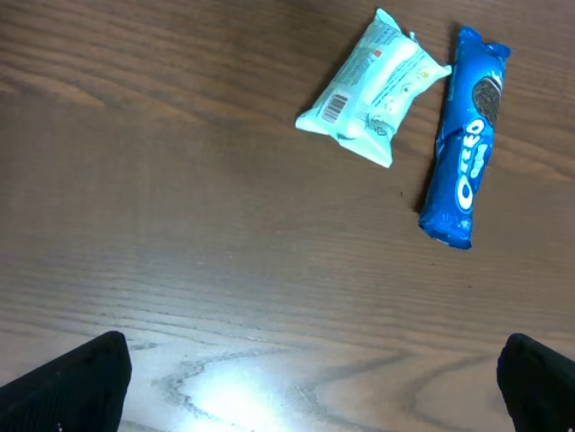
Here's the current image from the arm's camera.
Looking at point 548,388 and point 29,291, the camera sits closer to point 548,388.
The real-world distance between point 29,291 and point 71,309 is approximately 1.3 inches.
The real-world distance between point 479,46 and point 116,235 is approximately 13.6 inches.
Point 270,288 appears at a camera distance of 13.0 inches.
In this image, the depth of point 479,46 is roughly 13.0 inches.
